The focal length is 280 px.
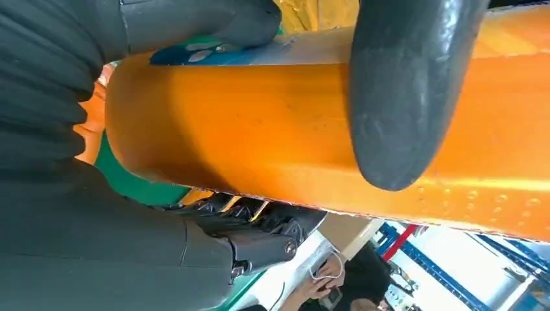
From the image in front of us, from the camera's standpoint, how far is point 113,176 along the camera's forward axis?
0.296 meters

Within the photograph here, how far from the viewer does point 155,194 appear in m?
0.347
